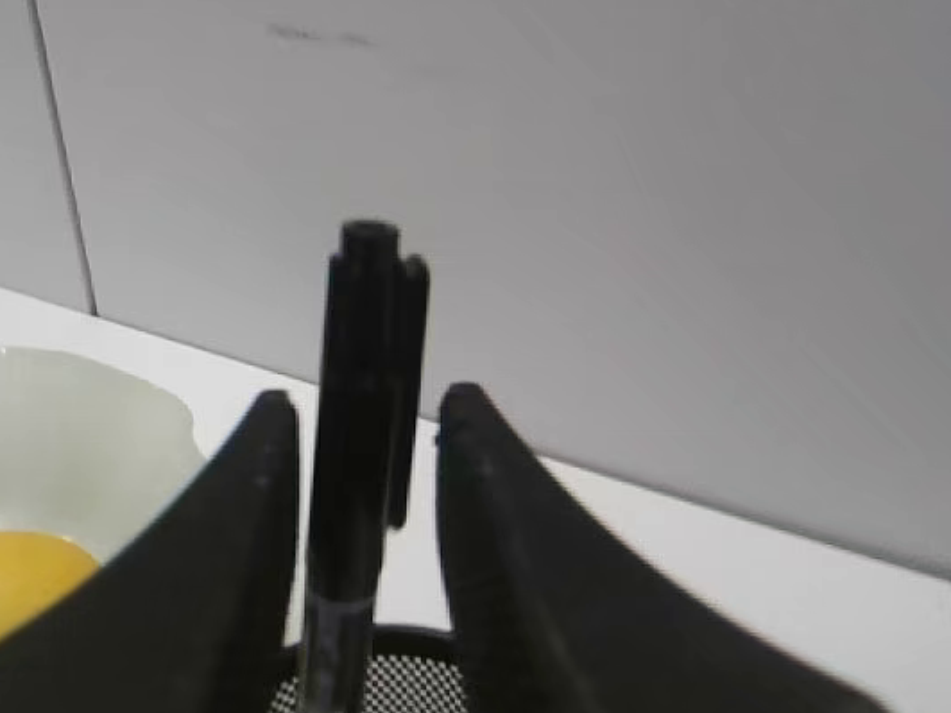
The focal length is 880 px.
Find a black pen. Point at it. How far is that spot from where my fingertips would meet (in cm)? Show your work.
Where the fingertips would meet: pixel (373, 461), depth ≈ 12.1 cm
Black pen: pixel (375, 291), depth ≈ 11.1 cm
Forward = object depth - fingertip depth = 11.1 - 12.1 = -1.0 cm
Right of the fingertips ≈ 0.0 cm
Down from the fingertips ≈ -2.4 cm
Straight-line distance = √(forward² + right² + down²) = √((-1.0)² + 0.0² + (-2.4)²) = 2.6 cm
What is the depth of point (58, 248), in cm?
42.4
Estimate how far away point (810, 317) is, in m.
0.29
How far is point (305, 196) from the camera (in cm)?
34.8
